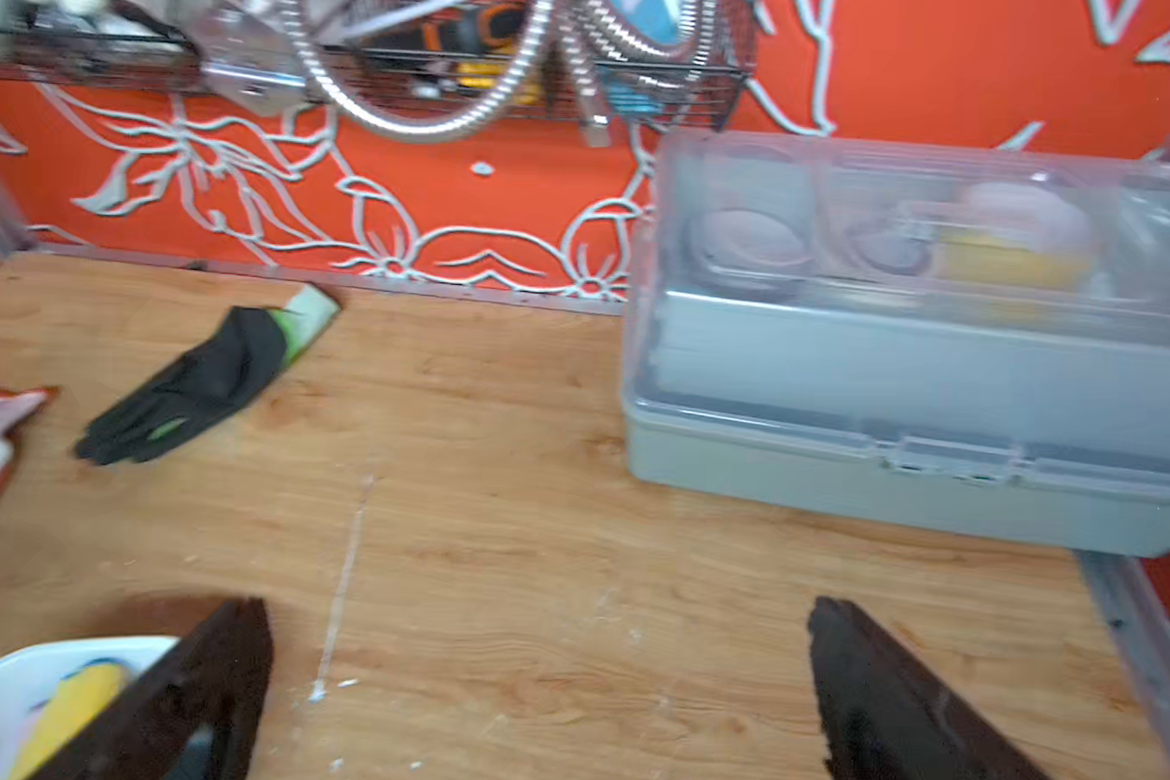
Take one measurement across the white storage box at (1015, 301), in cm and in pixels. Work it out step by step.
True size ≈ 27.5 cm
Edge pixels: (995, 536), (1029, 155)
Size in the image = sqrt((1029 - 995)^2 + (536 - 155)^2) = 383 px
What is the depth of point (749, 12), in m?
0.426
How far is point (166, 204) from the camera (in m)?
0.687
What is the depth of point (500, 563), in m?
0.452
